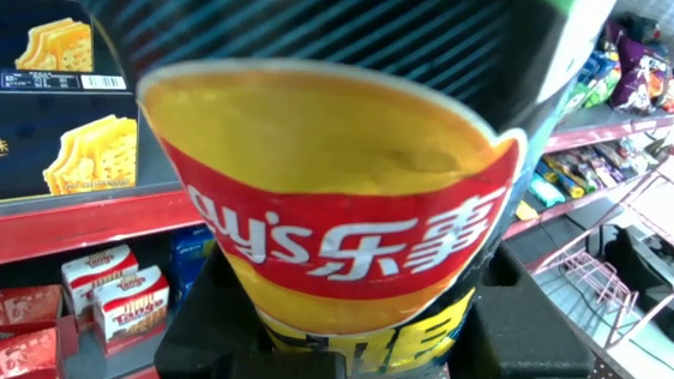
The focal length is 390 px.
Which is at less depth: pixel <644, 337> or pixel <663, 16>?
Pixel <663, 16>
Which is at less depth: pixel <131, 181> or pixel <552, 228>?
Pixel <131, 181>
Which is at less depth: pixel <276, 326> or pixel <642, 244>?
Pixel <276, 326>
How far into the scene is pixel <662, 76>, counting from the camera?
Around 1.159m
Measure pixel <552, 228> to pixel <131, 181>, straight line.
Around 1.663m
